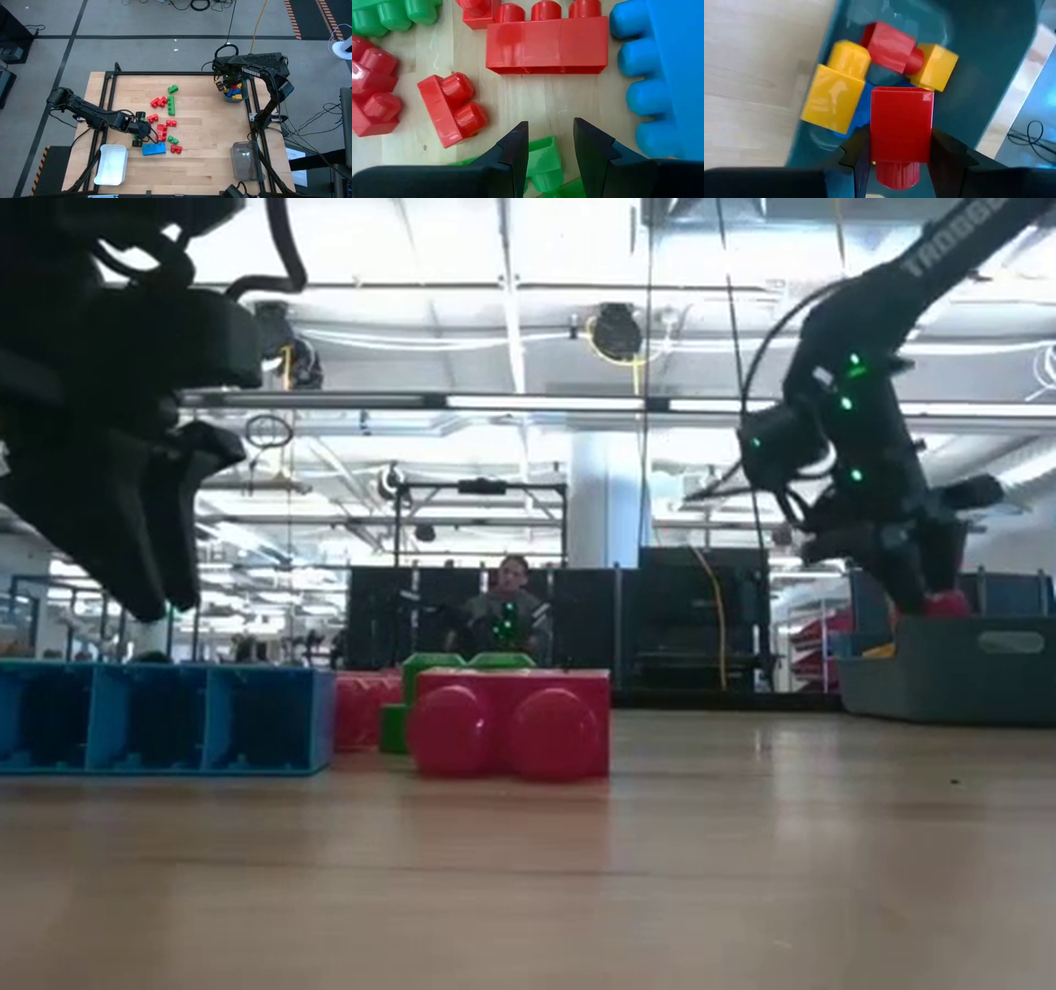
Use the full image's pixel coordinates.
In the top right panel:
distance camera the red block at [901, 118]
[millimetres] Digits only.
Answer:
88
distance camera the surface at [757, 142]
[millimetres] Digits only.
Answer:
162
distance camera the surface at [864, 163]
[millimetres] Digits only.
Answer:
77
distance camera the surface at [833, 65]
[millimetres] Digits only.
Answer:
114
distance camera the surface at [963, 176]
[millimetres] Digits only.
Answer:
60
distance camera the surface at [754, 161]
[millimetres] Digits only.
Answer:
167
